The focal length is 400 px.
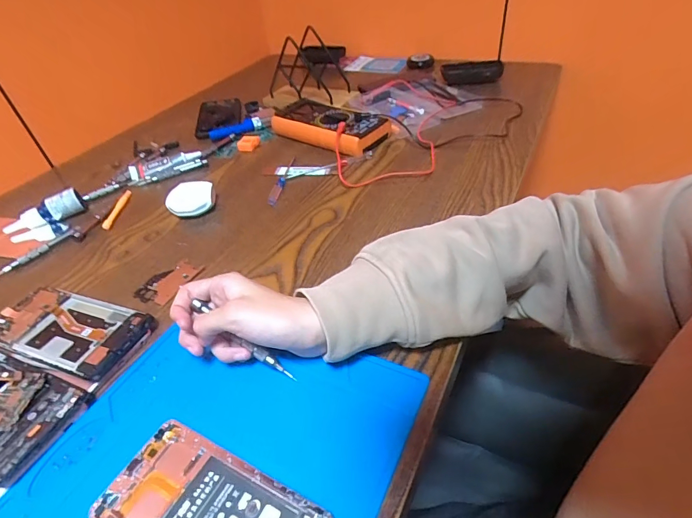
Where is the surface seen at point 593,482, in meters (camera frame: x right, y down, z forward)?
(0.177, 0.160, 0.287)

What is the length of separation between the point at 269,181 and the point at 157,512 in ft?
1.32

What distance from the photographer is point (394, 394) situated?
11.72 inches

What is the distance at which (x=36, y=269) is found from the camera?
18.00 inches

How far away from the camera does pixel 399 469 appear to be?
0.26 metres

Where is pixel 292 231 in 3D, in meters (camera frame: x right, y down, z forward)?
(-0.062, -0.032, 0.461)

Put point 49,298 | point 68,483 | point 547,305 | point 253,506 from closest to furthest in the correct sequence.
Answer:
1. point 253,506
2. point 68,483
3. point 547,305
4. point 49,298

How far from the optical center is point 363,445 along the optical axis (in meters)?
0.28

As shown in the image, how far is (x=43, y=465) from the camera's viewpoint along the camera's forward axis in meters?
0.28

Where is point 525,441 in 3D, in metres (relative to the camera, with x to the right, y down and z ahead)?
(0.229, 0.234, 0.511)

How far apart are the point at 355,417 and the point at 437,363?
0.245 feet

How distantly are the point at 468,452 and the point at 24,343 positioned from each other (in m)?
0.53

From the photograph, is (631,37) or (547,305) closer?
(547,305)

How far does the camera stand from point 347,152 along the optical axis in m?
0.58

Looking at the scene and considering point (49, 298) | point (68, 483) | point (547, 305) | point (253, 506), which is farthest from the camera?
point (49, 298)

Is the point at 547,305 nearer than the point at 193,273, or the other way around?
the point at 547,305

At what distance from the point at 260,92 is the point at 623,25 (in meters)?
0.72

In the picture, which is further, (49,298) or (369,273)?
(49,298)

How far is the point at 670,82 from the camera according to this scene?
784 millimetres

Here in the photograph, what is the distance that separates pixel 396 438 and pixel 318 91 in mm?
640

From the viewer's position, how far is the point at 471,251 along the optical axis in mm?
321

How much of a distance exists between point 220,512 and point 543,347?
38.6 cm

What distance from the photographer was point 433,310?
0.30 m
